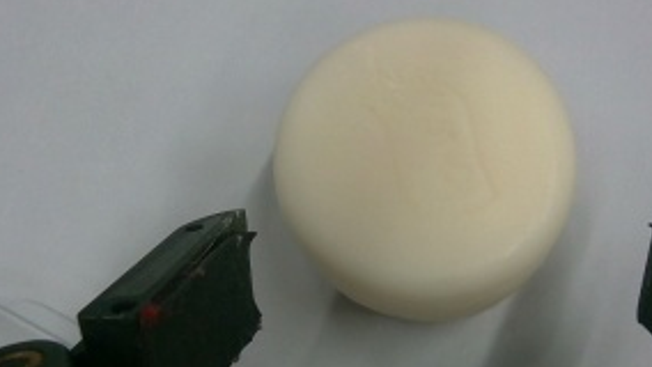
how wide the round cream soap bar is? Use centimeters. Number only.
6.1
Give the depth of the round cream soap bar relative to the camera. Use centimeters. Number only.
10.0
